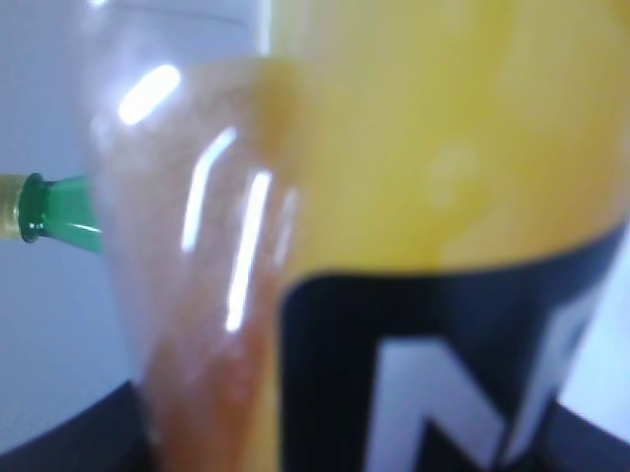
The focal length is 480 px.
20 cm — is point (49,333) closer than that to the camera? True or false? False.
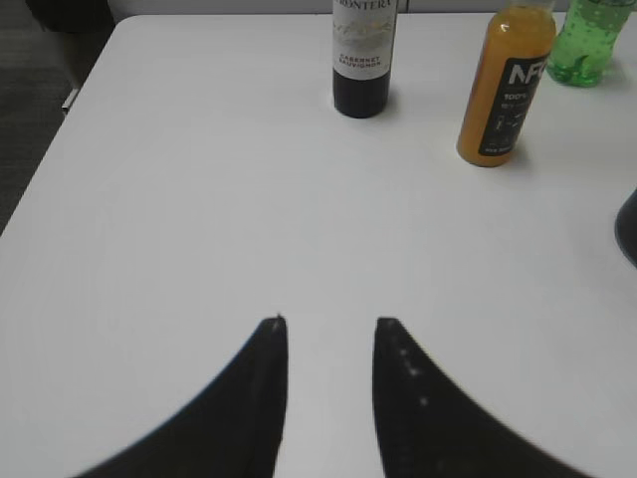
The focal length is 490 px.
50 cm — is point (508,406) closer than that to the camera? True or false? True.
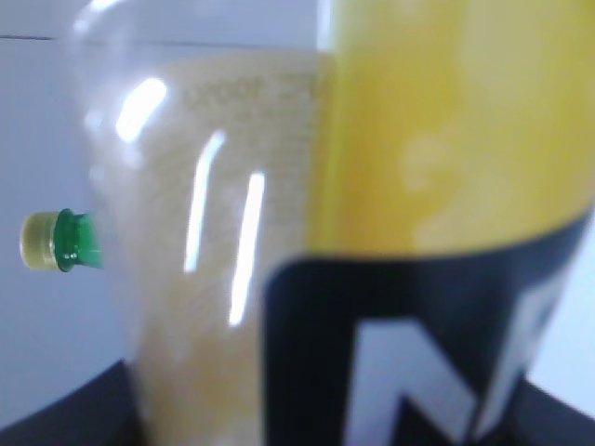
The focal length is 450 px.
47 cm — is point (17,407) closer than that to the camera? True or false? True.
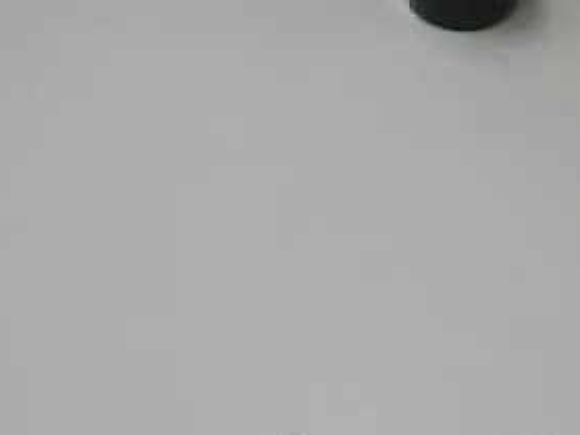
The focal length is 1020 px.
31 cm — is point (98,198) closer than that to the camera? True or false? False.
